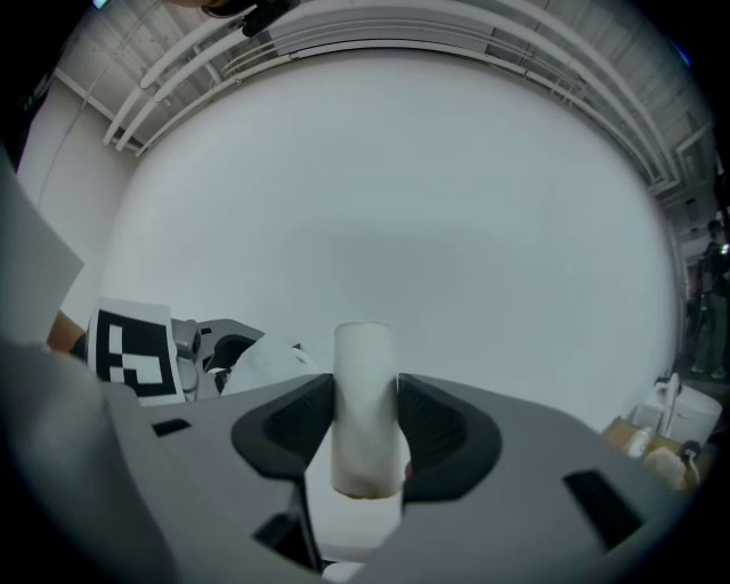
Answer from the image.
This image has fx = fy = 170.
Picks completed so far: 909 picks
Question: Depth of the core tube at x=366, y=382 from the viewer (inches)? Use a full sentence.
Answer: In camera coordinates, the core tube at x=366, y=382 has a depth of 3.9 inches.

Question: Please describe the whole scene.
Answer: A gripper with dark pads is holding a pale cylinder in front of a large, plain white surface. Pipes run along the ceiling, and a black-and-white square marker is on the left. On the right there are some assorted items, with a person standing in the background.

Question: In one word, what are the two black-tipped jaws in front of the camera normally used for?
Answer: Gripping

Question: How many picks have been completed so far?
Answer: So far, 909 picks have been completed.

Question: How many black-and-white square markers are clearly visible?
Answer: There is one black-and-white square marker clearly visible.

